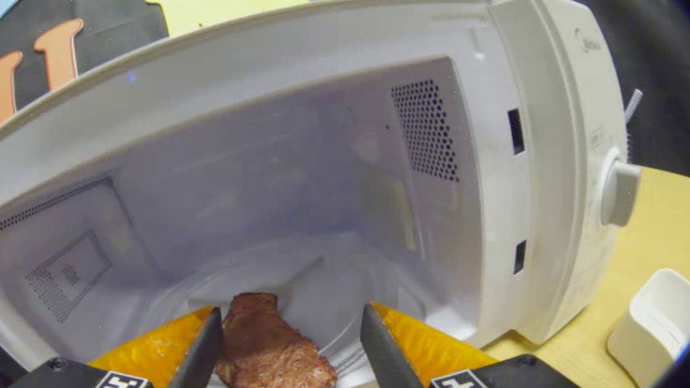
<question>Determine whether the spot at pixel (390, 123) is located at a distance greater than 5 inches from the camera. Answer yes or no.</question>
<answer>Yes.</answer>
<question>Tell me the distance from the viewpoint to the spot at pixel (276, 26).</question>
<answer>3.2 inches.</answer>
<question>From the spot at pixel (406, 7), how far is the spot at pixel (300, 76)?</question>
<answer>2.2 inches.</answer>
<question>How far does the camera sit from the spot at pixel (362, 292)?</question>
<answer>10.0 inches.</answer>
